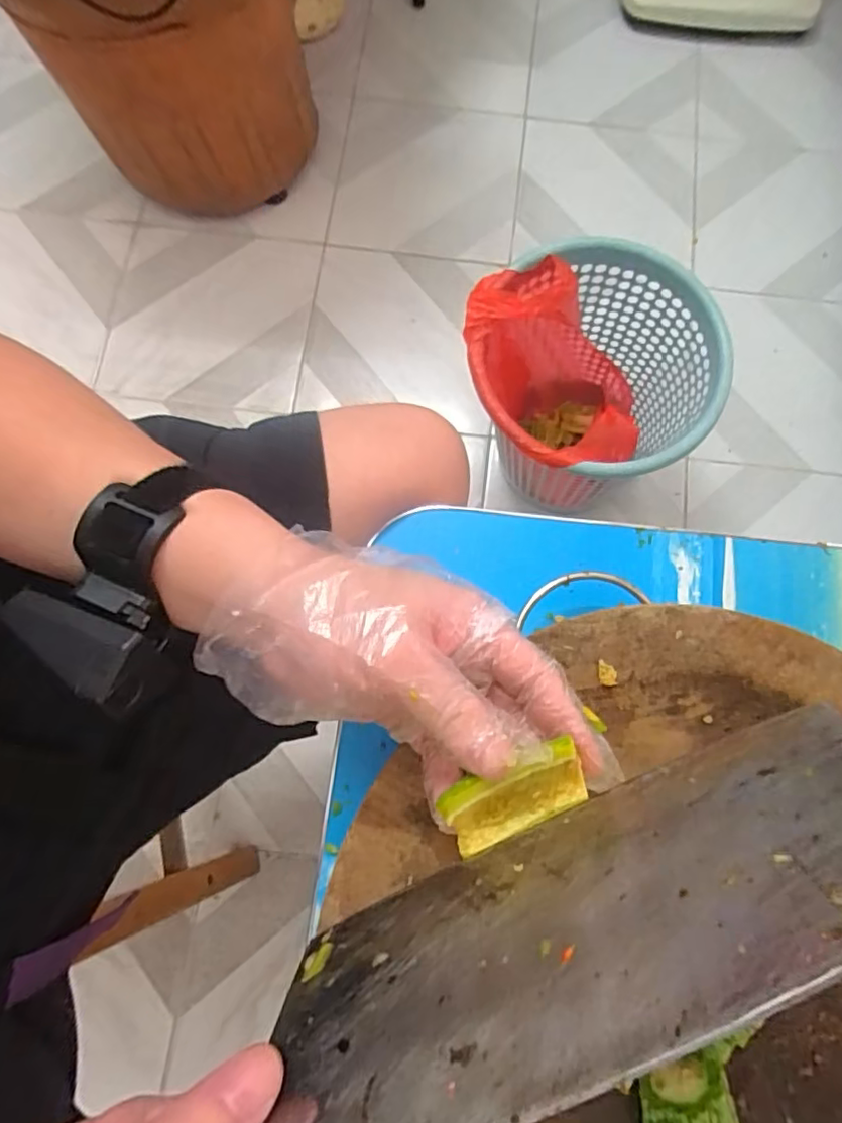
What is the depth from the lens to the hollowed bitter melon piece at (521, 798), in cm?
22.1
